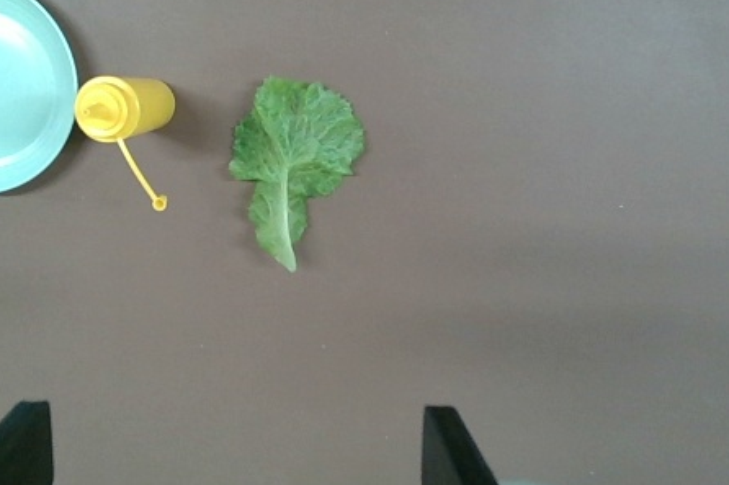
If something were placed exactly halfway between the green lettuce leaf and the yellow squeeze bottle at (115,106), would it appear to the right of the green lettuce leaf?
no
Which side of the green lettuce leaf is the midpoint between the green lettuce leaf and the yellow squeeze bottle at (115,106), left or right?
left
